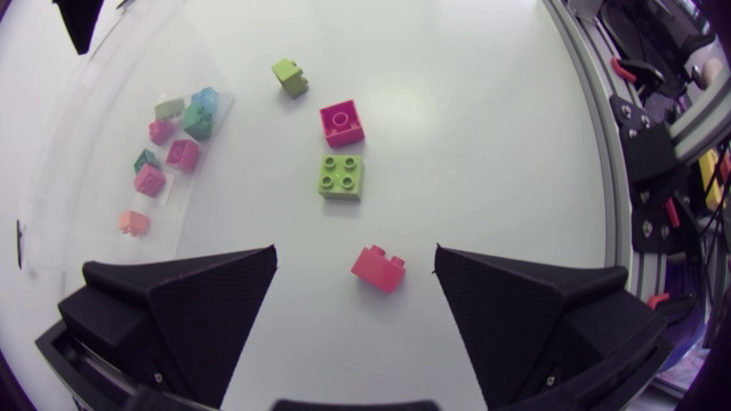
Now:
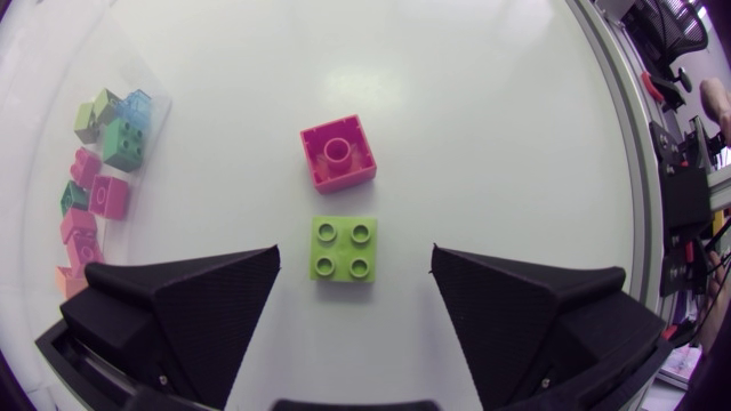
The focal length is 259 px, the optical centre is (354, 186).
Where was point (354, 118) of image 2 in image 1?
[351, 101]
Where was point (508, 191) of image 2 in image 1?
[463, 148]
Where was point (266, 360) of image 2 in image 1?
[282, 262]
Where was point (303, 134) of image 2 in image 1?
[321, 110]
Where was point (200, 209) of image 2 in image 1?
[252, 162]
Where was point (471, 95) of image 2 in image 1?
[438, 87]
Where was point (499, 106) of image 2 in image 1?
[460, 93]
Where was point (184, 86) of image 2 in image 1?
[243, 87]
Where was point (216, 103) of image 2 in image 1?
[267, 98]
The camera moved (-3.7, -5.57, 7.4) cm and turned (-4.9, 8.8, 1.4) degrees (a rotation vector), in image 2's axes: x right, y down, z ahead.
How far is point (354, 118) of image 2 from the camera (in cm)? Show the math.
In image 1: (351, 101)
Lens distortion: small
Corrected for the turn = (351, 101) rotated by (4.9, -8.8, -1.4) degrees = (308, 75)
Shift in x = 308 - 354 = -46 px
Pixels from centre = 308 - 354 = -46 px
Depth = (focal length × move right - pixels from centre × move ahead) / shift = (259 × (-3.7) - (-46) × 7.4) / (-46) = (-958.3 - (-340.4)) / (-46) = -617.9 / (-46) = 13.4 cm
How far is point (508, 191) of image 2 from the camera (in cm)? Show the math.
In image 1: (463, 148)
Lens distortion: too large to triangulate
Estimated depth ≈ 14.3 cm
